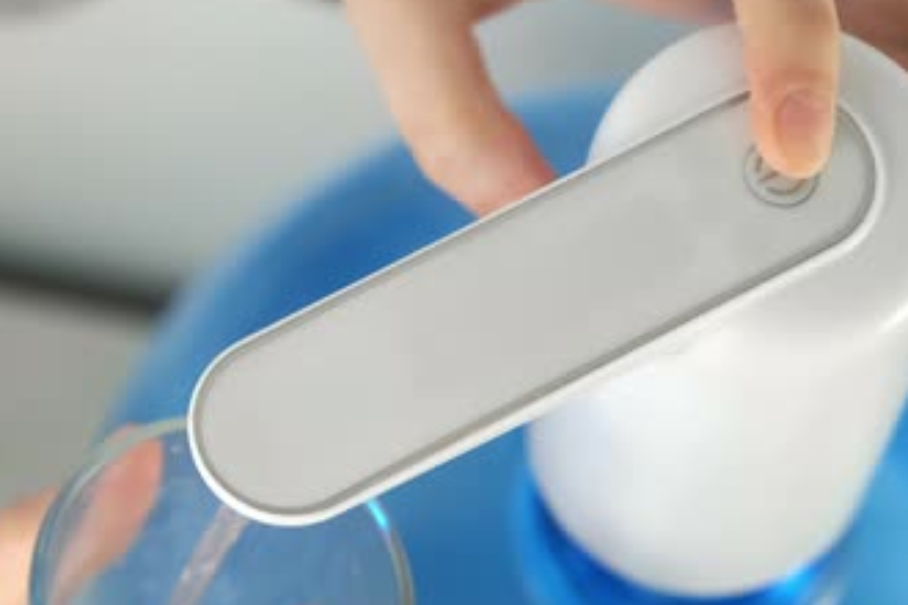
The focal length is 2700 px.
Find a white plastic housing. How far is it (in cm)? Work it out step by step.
Position in the image: (766, 375)
Edges: (656, 584), (898, 67)
Span in pixels = √((898 - 656)² + (584 - 67)²) = 571 px
Actual span ≈ 10.8 cm
Distance from the camera = focal length · actual span / span in pixels = 2700 · 10.8 / 571 = 51.1 cm
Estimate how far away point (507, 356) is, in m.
0.47
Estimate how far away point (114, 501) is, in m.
0.55
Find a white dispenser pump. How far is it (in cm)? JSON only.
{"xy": [631, 336], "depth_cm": 47.1}
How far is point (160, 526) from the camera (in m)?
0.56
